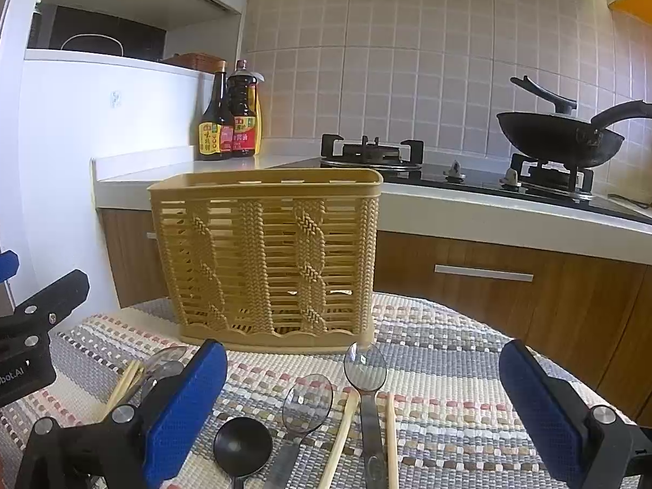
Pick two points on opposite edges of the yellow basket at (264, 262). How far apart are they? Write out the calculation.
True span: about 16.2 cm
Opposite edges: (265, 168), (265, 352)
Span in pixels = 352 - 168 = 184 px
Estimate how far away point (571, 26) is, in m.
0.725
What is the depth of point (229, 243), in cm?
23.5
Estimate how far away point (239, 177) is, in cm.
28.3
